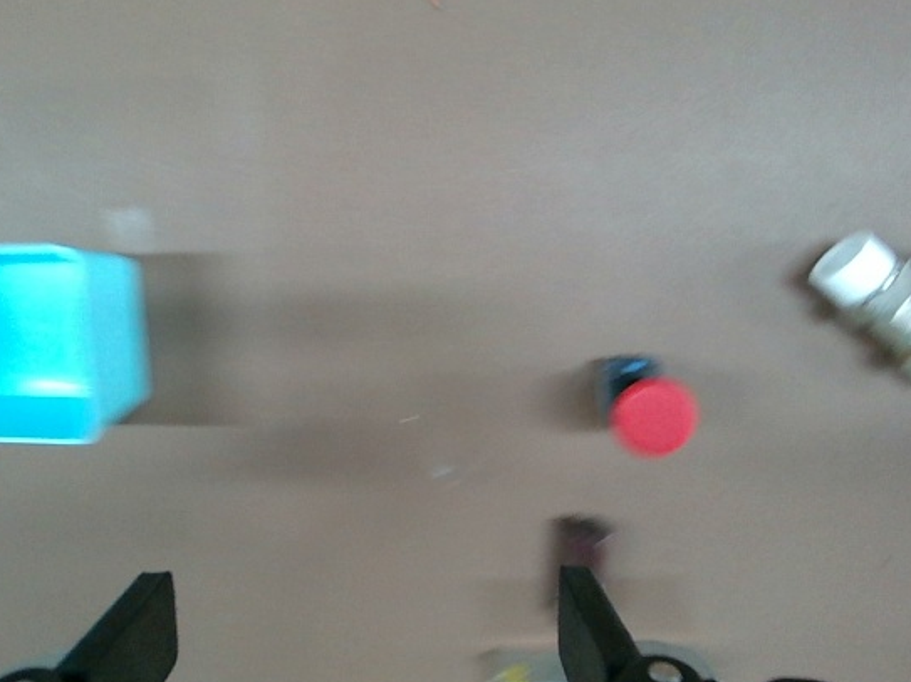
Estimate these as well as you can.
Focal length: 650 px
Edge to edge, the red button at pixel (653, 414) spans 40 mm.
